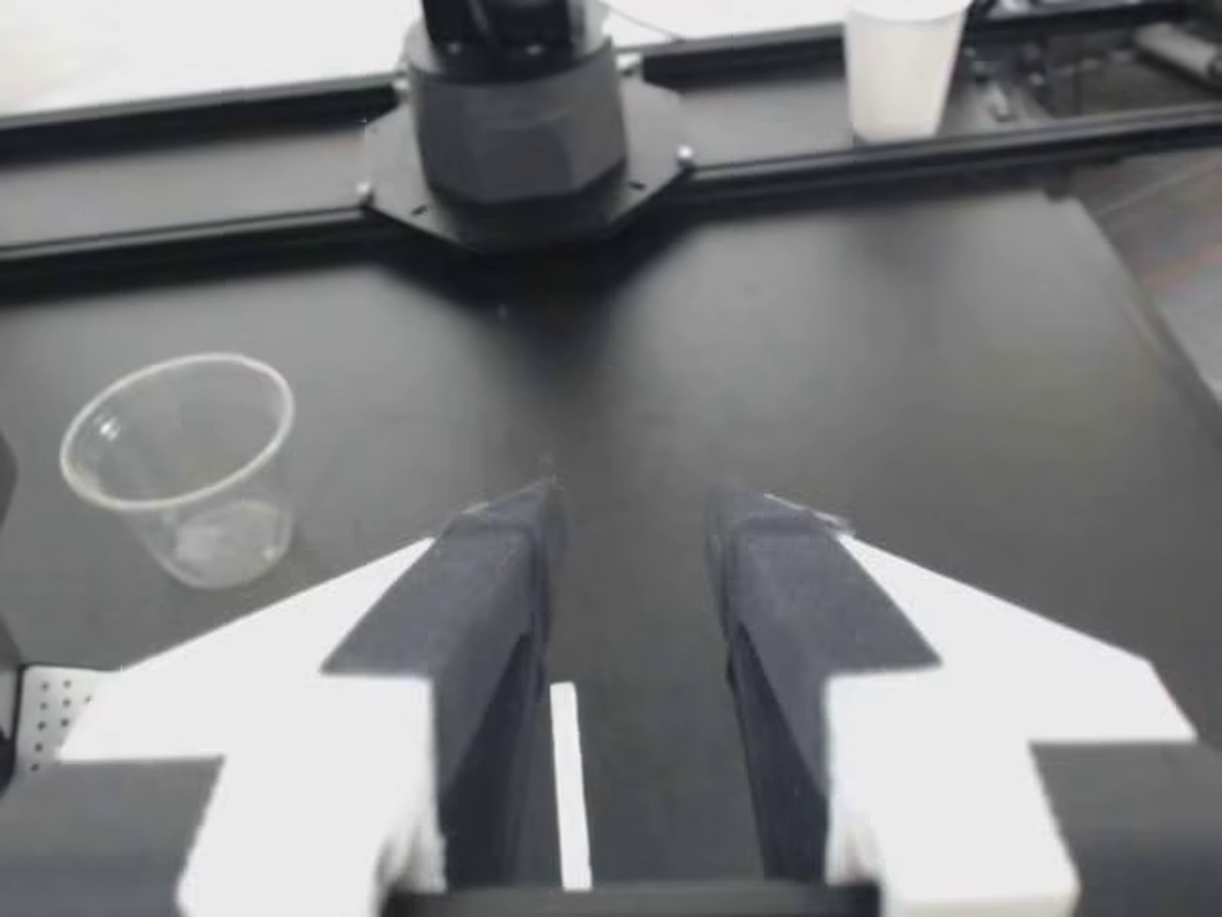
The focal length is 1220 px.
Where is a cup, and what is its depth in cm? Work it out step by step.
Position in the image: (182, 470)
Endpoints: (175, 577), (178, 357)
Span in the image = sqrt((178 - 175)^2 + (577 - 357)^2) = 220 px
True span: about 9.5 cm
Distance = focal length * true span / span in the image = 1220 * 9.5 / 220 = 52.7 cm
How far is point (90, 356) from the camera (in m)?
0.636
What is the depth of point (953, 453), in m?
0.553
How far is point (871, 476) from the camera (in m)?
0.545
